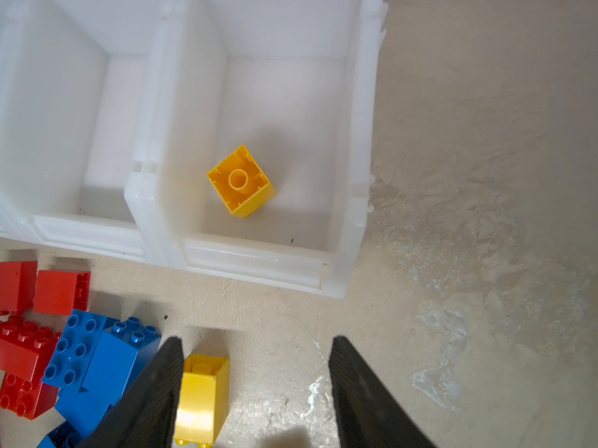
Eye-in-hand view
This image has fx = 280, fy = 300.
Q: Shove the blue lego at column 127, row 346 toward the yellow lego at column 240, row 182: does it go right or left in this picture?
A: right
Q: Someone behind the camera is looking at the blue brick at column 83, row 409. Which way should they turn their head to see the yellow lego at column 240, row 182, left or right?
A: right
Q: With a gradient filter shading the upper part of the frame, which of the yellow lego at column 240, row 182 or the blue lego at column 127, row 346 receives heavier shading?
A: the yellow lego
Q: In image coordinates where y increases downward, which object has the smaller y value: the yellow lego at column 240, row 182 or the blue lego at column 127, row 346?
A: the yellow lego
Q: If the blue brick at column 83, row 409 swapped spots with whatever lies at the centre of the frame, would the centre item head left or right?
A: left
